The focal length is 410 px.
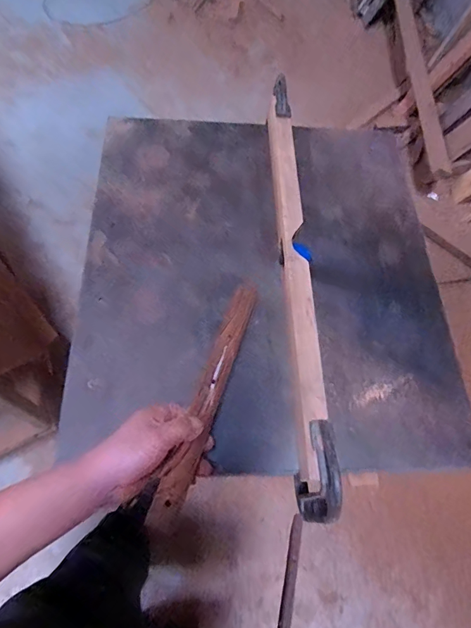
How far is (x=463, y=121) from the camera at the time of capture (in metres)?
1.732

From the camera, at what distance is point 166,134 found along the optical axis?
74.8 centimetres

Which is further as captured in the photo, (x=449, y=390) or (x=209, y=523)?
(x=209, y=523)

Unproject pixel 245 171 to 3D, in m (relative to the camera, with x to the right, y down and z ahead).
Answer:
(0.018, -0.265, 0.756)

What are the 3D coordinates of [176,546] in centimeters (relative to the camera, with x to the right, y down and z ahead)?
(-16.8, 66.8, 116.3)

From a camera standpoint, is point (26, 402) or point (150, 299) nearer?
point (150, 299)

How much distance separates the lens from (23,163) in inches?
69.73

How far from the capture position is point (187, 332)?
0.593m

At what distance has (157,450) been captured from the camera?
40.3cm

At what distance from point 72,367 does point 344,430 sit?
384 millimetres

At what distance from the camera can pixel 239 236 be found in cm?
69.5

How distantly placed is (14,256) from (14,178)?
403 mm

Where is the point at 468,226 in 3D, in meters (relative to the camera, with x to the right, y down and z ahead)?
(0.957, -0.358, 1.667)

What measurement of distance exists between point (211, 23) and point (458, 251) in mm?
1663

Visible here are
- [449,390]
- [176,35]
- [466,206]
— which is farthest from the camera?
[176,35]

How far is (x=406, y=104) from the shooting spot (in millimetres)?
1878

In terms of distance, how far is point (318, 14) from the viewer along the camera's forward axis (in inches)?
88.25

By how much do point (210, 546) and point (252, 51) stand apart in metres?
2.164

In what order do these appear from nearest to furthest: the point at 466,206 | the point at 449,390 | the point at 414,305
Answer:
the point at 449,390 < the point at 414,305 < the point at 466,206

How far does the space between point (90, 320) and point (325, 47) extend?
2178mm

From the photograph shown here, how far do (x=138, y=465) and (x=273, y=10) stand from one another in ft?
8.374

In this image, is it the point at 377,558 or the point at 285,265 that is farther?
the point at 377,558

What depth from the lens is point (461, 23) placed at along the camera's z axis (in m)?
1.631
